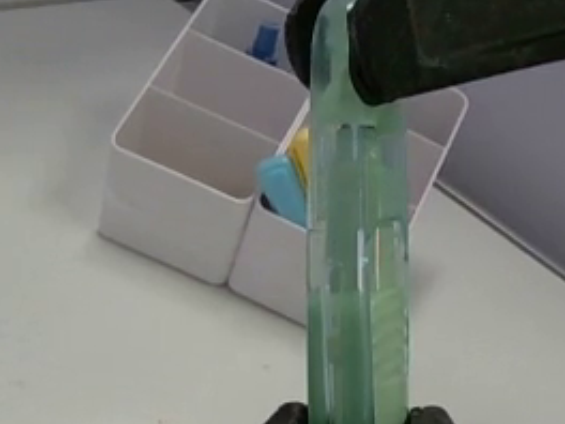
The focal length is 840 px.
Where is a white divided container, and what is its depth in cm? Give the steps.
Position in the image: (215, 108)
Edge pixels: (149, 256), (261, 1)
Span in pixels = √((261 - 149)² + (256 - 1)²) = 279 px
Real span ≈ 19.6 cm
Distance = focal length × real span / span in pixels = 840 × 19.6 / 279 = 59.0 cm
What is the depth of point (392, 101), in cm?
13.1
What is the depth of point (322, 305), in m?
0.13
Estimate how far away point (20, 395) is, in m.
0.43
